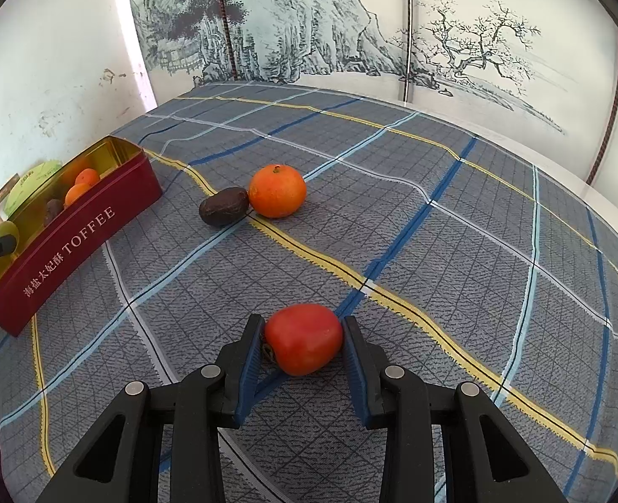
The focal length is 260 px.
If you measured straight from the red fruit at pixel (303, 340) to the point at (299, 441) with a ruler, what would you get? Roughly is fine.
Answer: 5 centimetres
Checking: how far is the red fruit at pixel (303, 340) from my camera right now? Roughly is fine.
Answer: 10 centimetres
How far back from the lens is the dark fruit at pixel (223, 206)? Roughly is fine.
Answer: 17 centimetres
Tell me: the point at (223, 162) or the point at (299, 441), which is nearer the camera?
Answer: The point at (299, 441)
Report the depth value at the point at (124, 275). Roughly is fine.
Answer: 16 centimetres
